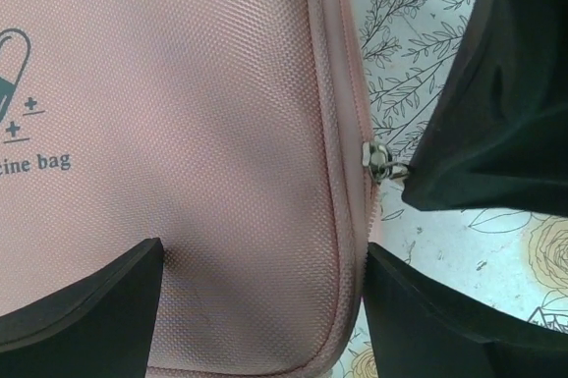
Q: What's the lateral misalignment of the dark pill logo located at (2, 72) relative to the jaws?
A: 9.8 centimeters to the left
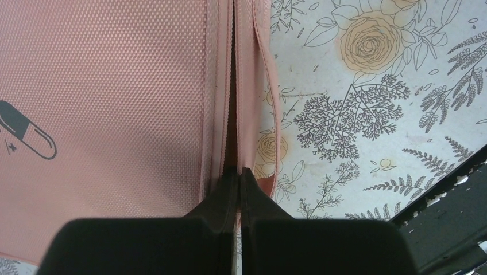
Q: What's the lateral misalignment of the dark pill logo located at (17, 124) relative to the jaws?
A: 11.8 centimeters to the left
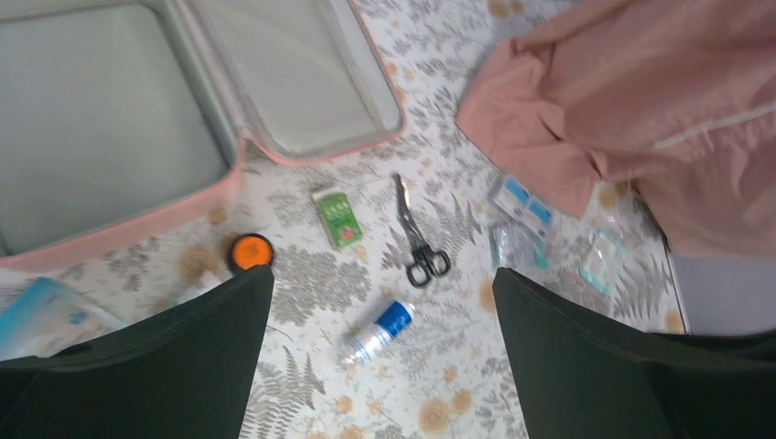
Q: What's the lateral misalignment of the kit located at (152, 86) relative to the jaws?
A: 24.8 centimeters to the left
